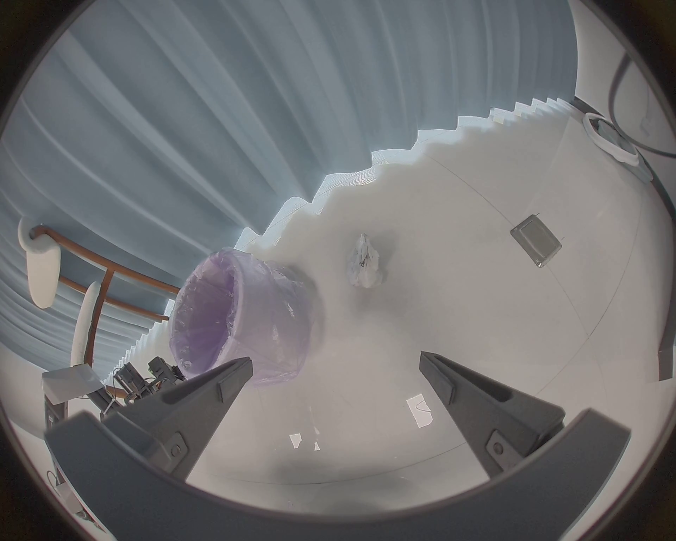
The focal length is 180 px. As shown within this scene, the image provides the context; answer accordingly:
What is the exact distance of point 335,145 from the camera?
1.645 ft

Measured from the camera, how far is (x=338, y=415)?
33.3 centimetres

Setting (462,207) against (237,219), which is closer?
(462,207)

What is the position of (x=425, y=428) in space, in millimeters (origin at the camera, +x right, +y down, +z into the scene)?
(171, 304, 263)

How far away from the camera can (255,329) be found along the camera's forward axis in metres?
0.238

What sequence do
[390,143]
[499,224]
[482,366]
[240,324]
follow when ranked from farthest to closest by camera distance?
1. [390,143]
2. [499,224]
3. [482,366]
4. [240,324]

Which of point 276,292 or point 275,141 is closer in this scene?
point 276,292

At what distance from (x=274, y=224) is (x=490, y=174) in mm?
765

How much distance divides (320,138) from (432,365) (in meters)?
0.621

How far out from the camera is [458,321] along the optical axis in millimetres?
326

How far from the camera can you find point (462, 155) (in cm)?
47.9

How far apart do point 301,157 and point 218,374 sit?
0.579m

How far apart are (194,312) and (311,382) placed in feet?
1.006

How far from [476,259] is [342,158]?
19.50 inches

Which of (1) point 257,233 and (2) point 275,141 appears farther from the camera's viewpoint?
(1) point 257,233

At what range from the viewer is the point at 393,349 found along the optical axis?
0.355m

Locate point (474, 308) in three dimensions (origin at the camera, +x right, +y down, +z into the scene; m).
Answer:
(0.286, 0.078, 0.322)

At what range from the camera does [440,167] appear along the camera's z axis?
49.3 cm

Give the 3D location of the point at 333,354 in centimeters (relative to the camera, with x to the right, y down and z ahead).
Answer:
(-0.9, 19.1, 39.7)

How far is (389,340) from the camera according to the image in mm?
365

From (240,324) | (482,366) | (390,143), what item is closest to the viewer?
(240,324)

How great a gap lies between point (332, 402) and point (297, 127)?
72.0 centimetres

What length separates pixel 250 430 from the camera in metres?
0.374
